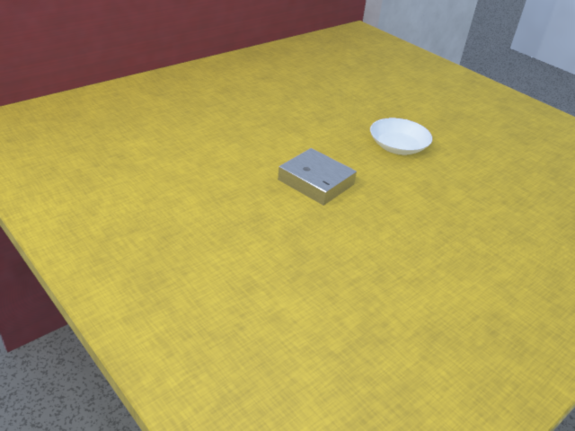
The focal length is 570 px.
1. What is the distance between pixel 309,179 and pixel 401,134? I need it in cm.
29.2
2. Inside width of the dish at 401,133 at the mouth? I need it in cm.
11.7
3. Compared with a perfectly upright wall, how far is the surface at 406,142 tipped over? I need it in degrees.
90
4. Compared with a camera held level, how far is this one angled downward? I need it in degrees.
38
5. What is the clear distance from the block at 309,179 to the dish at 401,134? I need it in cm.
12.0
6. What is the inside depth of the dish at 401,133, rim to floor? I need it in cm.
2.1
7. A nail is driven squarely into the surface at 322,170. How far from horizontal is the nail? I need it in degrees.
90
